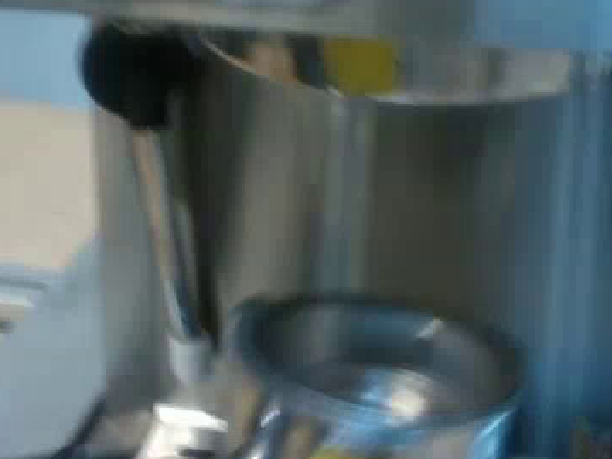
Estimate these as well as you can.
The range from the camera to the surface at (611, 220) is two hundred eighty-nine millimetres.
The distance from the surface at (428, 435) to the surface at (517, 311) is one hundred thirty-one millimetres.
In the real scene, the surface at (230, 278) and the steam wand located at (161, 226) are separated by twenty-seven millimetres, point to point.
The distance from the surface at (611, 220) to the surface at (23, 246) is three hundred fifty-seven millimetres.
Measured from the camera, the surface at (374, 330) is two hundred thirty-three millimetres away.
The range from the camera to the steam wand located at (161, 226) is three hundred fifteen millimetres.
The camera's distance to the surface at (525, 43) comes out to one hundred sixty-four millimetres.
